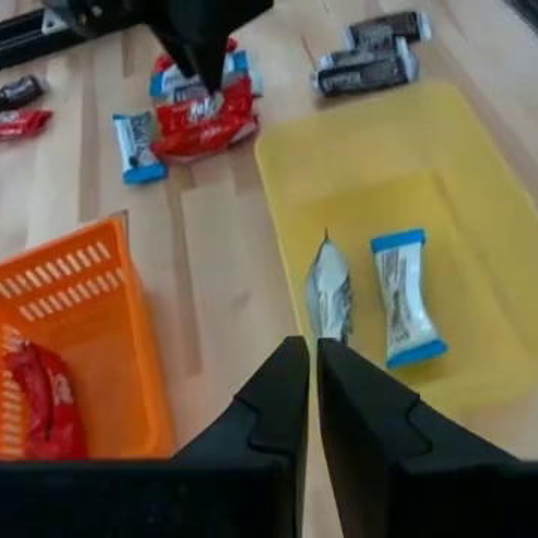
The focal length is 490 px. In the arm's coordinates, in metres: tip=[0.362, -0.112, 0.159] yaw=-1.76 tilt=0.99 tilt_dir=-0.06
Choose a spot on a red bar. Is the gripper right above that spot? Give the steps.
Red bar: at (44, 396)
Going straight down, the gripper lands at: (354, 504)
Error right in the image ≈ -0.170 m
Error up in the image ≈ 0.057 m
Image right, in the arm's axes = (cos(yaw), sin(yaw)) = (cos(-1.76), sin(-1.76)) = (-0.188, -0.982)
Image up, in the arm's axes = (-sin(yaw), cos(yaw)) = (0.982, -0.188)
Move = error right × image right + error up × image up = -0.170 × (-0.188, -0.982) + 0.057 × (0.982, -0.188) = (0.088, 0.156) m
Target = tip + move = (0.362, -0.112) + (0.088, 0.156) = (0.450, 0.044) m
Distance to move = √(0.088² + 0.156²) = 0.179 m
Lined up (within 0.02 m)? 0.179 ≥ 0.02, so no
